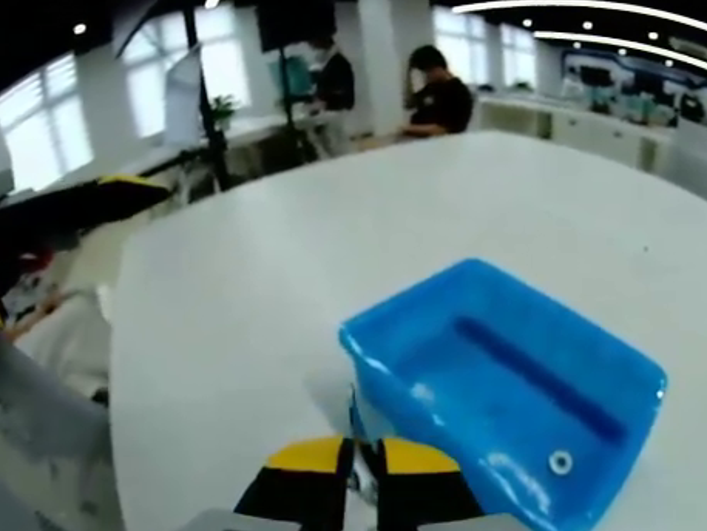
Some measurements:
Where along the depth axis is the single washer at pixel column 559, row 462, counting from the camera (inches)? 5 in
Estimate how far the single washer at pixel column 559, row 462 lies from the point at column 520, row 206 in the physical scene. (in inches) 16 in
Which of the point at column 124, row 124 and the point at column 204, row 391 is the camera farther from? The point at column 124, row 124
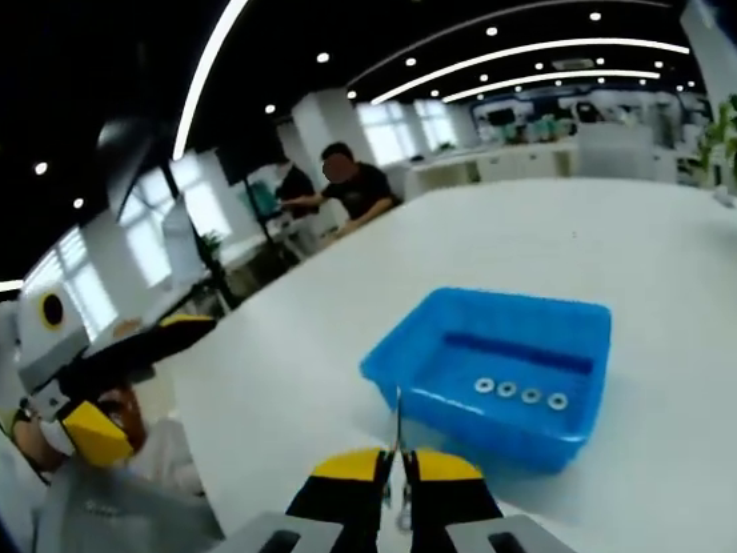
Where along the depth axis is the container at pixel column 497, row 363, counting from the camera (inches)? 9 in
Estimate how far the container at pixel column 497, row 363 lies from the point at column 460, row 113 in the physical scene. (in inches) 267 in
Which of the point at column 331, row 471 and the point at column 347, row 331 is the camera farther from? The point at column 347, row 331
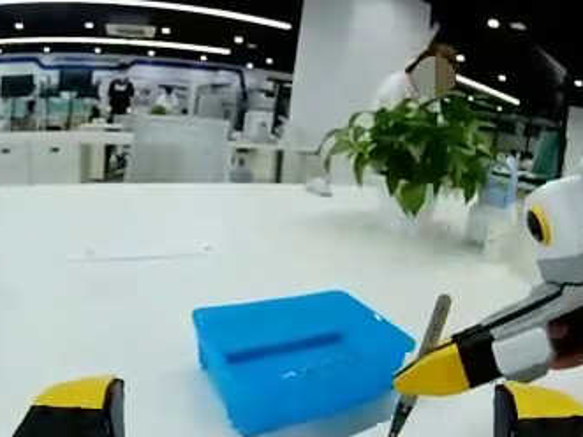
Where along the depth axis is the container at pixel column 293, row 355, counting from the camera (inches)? 14 in
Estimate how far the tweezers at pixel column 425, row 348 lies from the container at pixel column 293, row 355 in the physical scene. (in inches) 7 in
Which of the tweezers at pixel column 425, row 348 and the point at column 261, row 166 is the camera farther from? The point at column 261, row 166
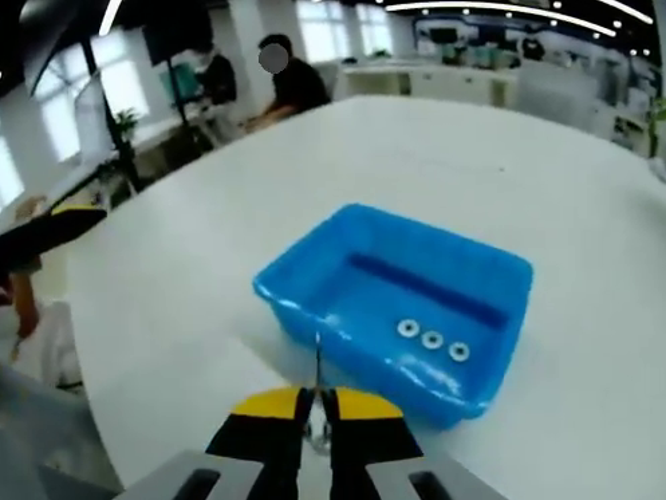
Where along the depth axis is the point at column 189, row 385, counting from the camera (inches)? 7 in
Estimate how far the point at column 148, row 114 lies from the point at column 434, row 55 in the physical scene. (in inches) 185 in
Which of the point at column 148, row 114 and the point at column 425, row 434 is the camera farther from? The point at column 148, row 114
